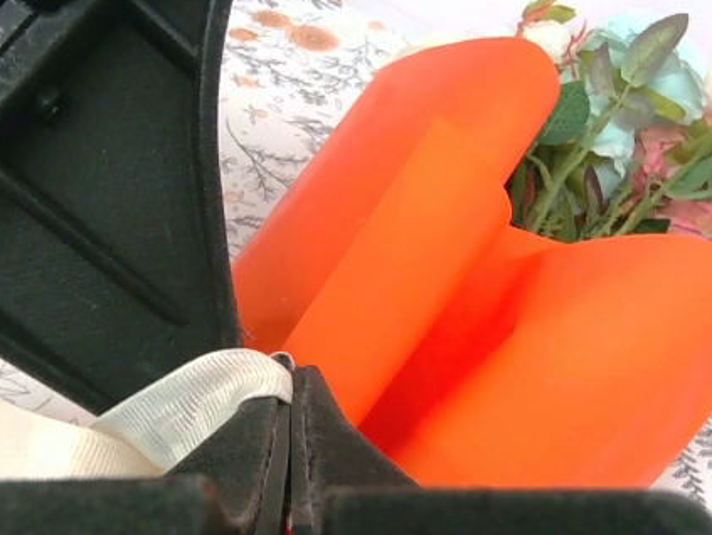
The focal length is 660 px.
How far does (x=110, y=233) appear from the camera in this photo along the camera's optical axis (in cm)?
11.9

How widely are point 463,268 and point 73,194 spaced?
0.425 ft

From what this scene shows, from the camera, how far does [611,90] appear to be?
35.0cm

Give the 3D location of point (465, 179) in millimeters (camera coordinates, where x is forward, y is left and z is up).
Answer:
(212, -34, 27)

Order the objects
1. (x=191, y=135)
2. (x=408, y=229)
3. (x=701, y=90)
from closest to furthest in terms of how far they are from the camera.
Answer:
(x=191, y=135)
(x=408, y=229)
(x=701, y=90)

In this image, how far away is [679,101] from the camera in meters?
0.351

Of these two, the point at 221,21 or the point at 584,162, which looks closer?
the point at 221,21

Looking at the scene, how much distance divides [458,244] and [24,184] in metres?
0.133

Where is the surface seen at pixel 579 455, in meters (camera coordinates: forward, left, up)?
(0.215, -0.071, -0.060)

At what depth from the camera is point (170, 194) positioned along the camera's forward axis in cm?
12.2

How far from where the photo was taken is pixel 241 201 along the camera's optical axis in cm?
37.5

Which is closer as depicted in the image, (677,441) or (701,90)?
(677,441)

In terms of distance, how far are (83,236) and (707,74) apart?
0.347 meters

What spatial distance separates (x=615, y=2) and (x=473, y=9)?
4.30 inches

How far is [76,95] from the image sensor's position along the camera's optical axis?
0.114 metres

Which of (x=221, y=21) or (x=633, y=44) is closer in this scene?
(x=221, y=21)

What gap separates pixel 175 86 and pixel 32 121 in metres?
0.026

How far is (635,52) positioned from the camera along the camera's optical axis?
0.349 m

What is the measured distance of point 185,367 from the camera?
0.126 m

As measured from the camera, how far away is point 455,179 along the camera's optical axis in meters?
0.209

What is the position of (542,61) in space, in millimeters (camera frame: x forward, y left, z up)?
(270, -73, 81)

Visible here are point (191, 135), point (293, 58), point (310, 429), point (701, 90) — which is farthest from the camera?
point (293, 58)

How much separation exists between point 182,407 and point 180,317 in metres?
0.018
